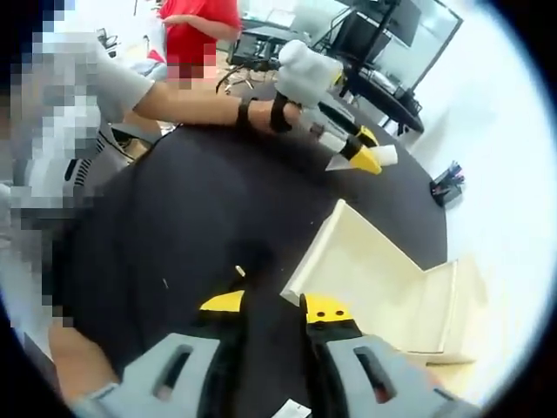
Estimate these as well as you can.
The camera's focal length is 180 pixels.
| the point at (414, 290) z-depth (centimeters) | 20.5 |
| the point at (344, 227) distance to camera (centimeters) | 24.1 |
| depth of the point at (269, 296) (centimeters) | 19.6 |
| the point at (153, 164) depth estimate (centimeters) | 22.7 |
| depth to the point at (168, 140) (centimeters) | 25.3 |
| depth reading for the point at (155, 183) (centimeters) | 21.6 |
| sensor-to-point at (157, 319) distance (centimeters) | 14.6 |
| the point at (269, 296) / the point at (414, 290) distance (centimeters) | 22.5 |
